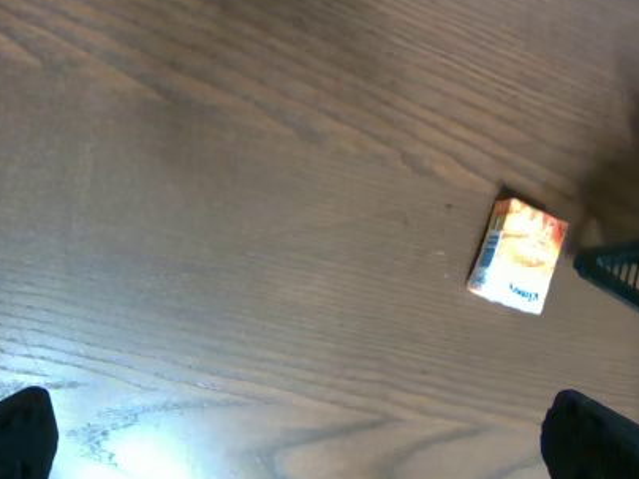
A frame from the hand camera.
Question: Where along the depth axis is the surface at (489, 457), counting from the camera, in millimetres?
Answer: approx. 417 mm

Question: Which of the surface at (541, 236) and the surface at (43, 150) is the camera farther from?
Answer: the surface at (541, 236)

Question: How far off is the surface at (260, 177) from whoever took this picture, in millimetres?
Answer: approx. 340 mm

